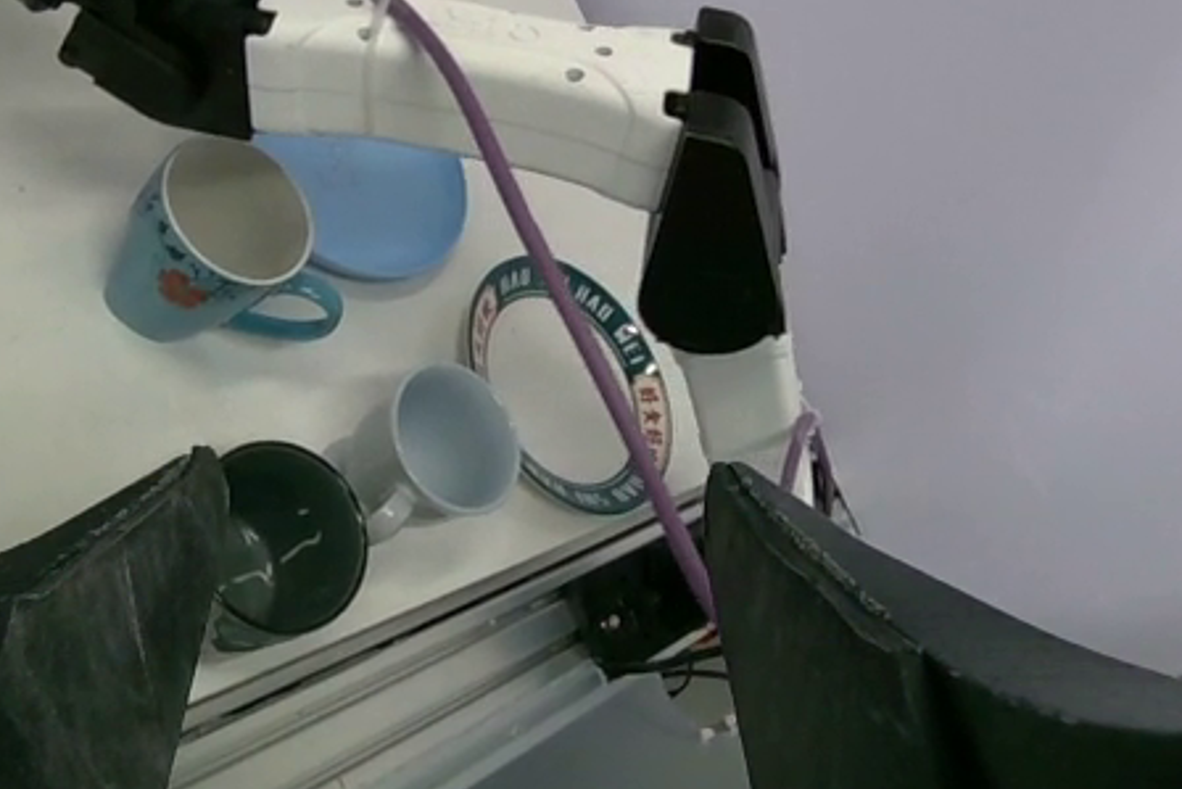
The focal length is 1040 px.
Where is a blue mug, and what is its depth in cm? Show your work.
Position in the image: (251, 257)
Edge pixels: (121, 241), (311, 237)
Span in the image = √((311 − 121)² + (241 − 237)²) = 190 px
True span ≈ 9.3 cm
Depth = focal length × true span / span in the image = 1040 × 9.3 / 190 = 50.9 cm
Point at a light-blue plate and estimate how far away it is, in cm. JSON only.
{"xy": [386, 201], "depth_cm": 71.8}
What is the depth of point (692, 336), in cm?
46.8
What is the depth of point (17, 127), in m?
0.559
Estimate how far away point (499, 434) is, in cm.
58.0
